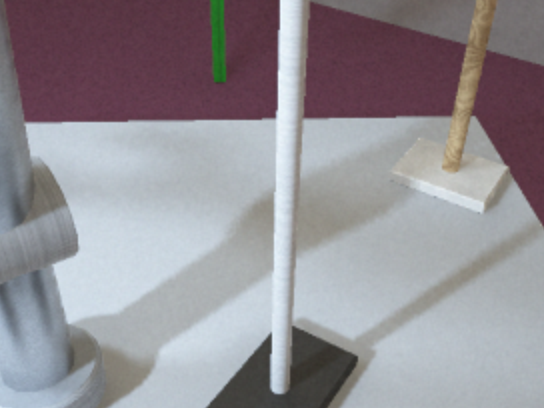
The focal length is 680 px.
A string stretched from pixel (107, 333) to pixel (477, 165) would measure 470 millimeters.
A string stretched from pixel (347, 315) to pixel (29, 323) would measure 282 millimeters.
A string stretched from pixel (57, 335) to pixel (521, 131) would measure 1870 millimeters.
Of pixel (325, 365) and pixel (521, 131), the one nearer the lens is pixel (325, 365).
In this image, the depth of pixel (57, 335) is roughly 505 millimeters.
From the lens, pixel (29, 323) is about 480 millimeters away.
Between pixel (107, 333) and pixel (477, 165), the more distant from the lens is pixel (477, 165).
